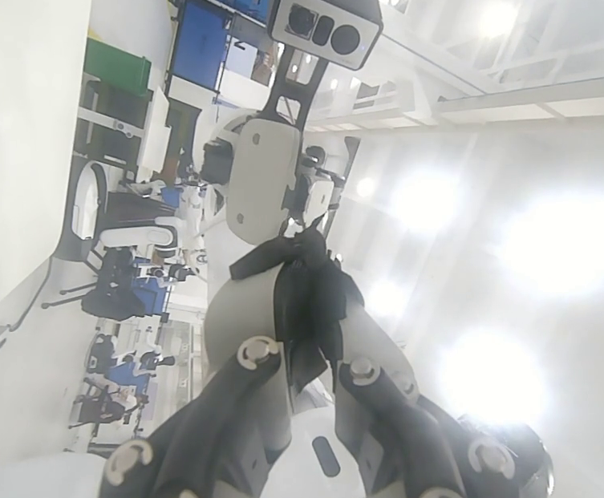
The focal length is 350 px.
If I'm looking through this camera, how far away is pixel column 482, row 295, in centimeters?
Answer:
684.4
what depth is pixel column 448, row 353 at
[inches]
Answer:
275.9
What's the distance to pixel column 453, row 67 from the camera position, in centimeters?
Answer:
755.2
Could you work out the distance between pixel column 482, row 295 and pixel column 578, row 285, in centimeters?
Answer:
157.5
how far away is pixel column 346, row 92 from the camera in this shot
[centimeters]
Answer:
876.7
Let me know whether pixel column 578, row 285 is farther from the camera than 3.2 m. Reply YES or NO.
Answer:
YES
